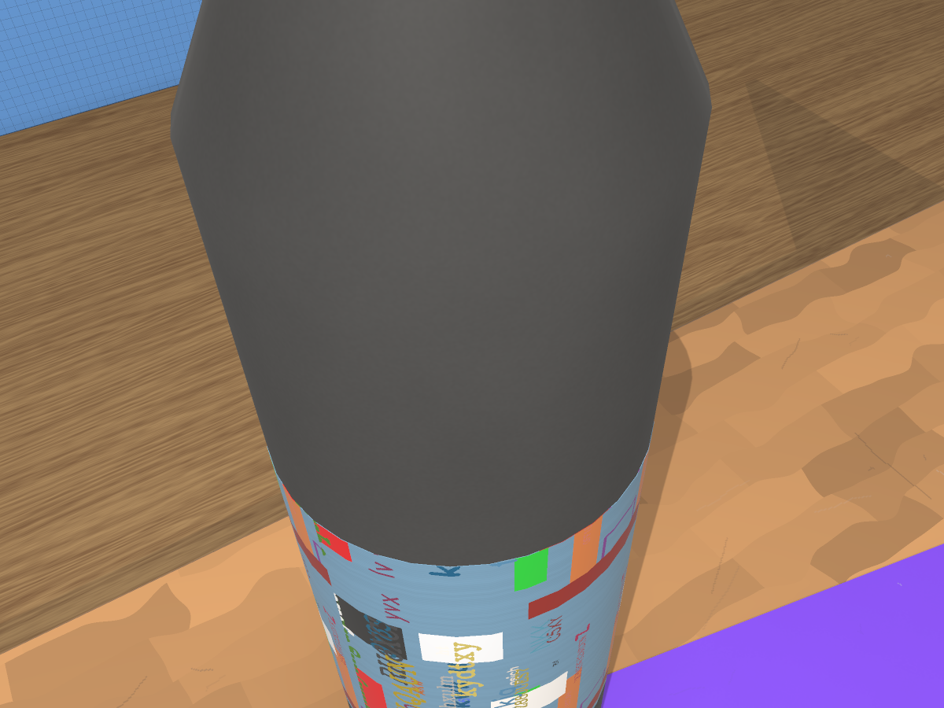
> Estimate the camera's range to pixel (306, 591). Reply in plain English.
The depth is 13.4 inches.
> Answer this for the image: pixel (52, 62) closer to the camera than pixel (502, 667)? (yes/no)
no
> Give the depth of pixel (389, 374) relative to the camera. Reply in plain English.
Somewhere near 5.2 inches.
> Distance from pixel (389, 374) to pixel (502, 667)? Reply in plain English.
My estimate is 4.0 inches.
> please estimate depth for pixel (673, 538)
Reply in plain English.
Approximately 13.9 inches.
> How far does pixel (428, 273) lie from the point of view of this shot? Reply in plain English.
About 4.6 inches from the camera.
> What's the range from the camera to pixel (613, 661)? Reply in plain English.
Maybe 12.5 inches.
